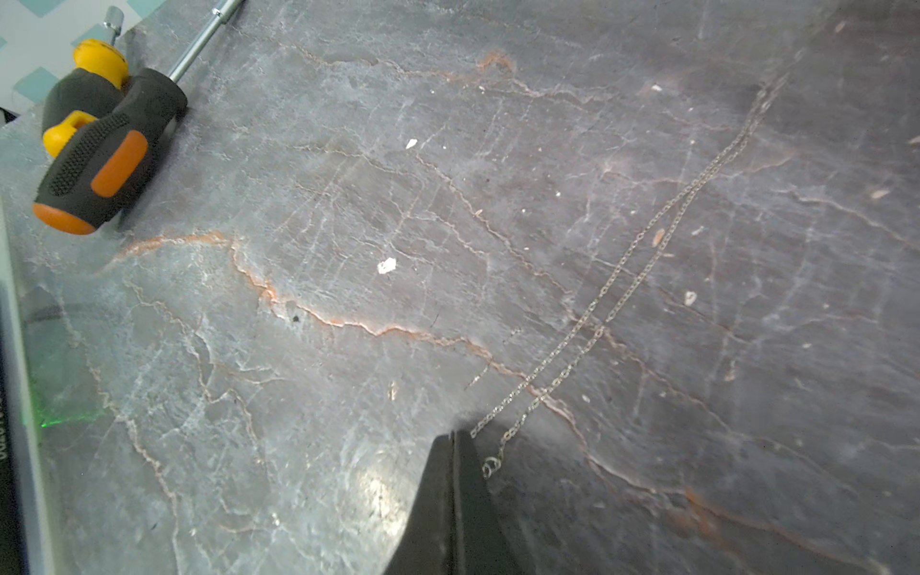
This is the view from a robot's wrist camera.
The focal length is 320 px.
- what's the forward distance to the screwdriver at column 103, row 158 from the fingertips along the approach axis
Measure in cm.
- ~11.1 cm
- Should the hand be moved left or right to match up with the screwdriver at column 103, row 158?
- Left
